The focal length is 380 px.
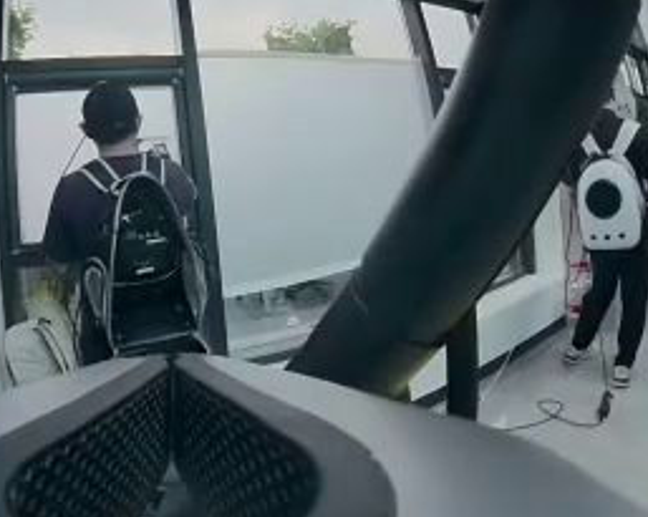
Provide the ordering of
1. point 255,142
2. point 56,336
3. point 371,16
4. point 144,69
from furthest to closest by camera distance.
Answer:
point 371,16 → point 255,142 → point 144,69 → point 56,336

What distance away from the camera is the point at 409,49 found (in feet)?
8.42

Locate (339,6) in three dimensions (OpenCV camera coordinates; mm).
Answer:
(202, -1585, 2220)

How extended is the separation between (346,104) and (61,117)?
1.60 meters

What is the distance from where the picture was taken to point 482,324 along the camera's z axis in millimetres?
2491

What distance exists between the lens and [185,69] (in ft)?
5.32

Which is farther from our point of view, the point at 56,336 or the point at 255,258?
the point at 255,258

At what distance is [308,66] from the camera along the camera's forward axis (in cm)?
206.3

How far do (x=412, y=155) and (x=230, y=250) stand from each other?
136.8cm

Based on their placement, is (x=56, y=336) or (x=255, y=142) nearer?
(x=56, y=336)

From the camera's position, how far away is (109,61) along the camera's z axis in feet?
4.66

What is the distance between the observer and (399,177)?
247.8 cm

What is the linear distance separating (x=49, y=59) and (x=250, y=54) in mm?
1069

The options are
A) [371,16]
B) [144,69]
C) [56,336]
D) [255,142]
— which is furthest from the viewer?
[371,16]

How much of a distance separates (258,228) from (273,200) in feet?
0.55

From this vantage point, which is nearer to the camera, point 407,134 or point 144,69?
point 144,69

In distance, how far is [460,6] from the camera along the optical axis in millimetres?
2887

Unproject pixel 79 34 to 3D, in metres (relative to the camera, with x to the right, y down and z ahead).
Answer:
(-1.117, -1.076, 1.359)

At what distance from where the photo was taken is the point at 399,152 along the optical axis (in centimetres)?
246.9

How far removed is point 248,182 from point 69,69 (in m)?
1.06

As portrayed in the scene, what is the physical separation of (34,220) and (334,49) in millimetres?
1982

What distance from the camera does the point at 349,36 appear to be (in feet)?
7.45

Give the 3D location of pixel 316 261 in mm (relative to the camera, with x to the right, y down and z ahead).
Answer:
(-39, 15, 2176)
